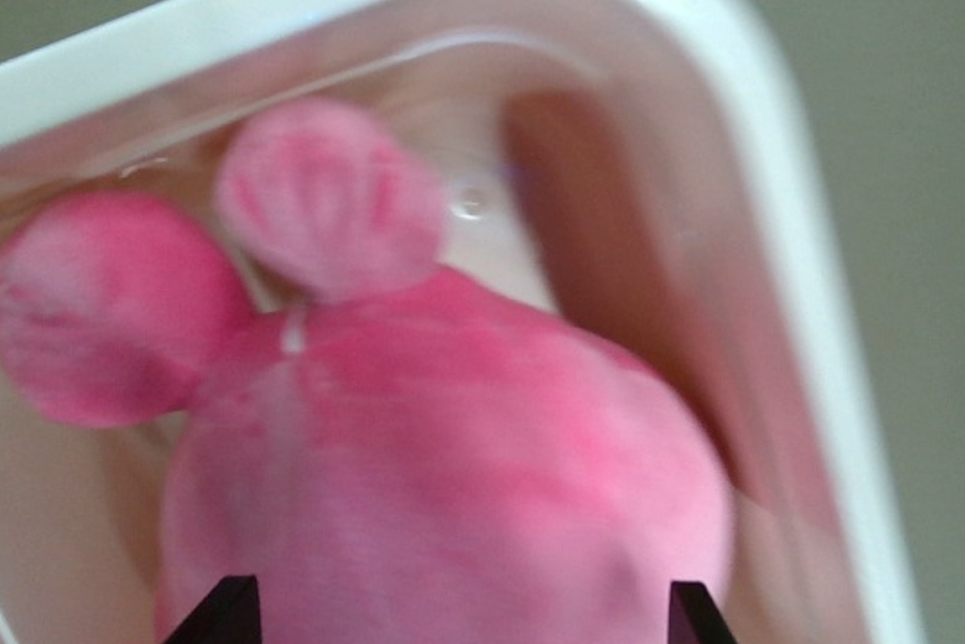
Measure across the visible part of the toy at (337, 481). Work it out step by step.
Actual span ≈ 13.0 cm
Opposite edges: (163, 576), (602, 340)
Span in the image = √((602 - 163)² + (576 - 340)²) = 498 px
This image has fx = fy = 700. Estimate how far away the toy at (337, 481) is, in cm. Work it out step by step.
Depth = focal length × actual span / span in the image = 700 × 13.0 / 498 = 18.3 cm
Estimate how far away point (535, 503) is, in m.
0.170
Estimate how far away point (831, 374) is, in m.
0.194
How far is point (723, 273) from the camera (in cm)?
20.5
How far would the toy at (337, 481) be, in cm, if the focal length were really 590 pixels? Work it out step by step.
Depth = focal length × actual span / span in the image = 590 × 13.0 / 498 = 15.4 cm
